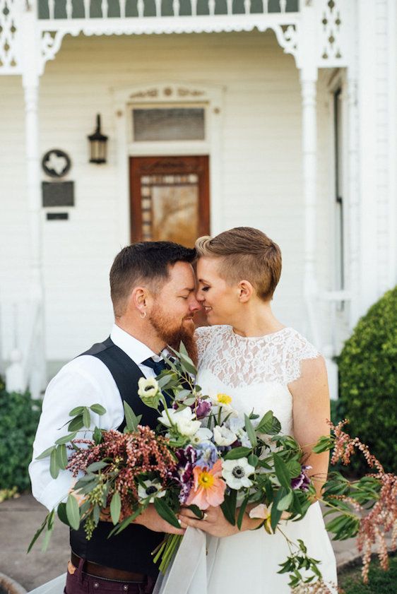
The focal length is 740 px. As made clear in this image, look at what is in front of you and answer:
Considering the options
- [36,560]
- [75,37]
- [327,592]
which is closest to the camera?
[327,592]

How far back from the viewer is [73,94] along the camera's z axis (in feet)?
28.7

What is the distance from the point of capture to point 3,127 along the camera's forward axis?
29.0ft

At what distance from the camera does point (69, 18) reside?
6.84 metres

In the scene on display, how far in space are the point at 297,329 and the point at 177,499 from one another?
678 cm

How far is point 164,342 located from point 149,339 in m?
0.06

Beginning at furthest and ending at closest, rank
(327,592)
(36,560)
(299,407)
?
(36,560)
(299,407)
(327,592)

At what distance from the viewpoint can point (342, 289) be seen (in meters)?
8.41

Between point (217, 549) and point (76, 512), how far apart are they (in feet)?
2.25

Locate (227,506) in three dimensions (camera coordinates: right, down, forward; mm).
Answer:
(85, 608, 2148)

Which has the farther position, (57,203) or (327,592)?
(57,203)

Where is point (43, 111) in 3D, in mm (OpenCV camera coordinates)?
(-1842, -2199, 8773)

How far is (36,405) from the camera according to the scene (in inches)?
261

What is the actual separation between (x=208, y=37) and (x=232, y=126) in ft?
3.44

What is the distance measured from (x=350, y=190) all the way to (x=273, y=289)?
16.0 ft

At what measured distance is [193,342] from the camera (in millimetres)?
2615

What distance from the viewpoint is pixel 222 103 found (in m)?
8.71

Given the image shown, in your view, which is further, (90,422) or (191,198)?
(191,198)

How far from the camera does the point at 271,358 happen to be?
249cm

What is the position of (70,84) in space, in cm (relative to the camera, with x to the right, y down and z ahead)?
(-151, -252, 875)

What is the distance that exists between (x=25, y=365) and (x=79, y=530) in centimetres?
469

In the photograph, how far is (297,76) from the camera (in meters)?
8.66

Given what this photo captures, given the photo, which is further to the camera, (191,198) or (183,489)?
(191,198)
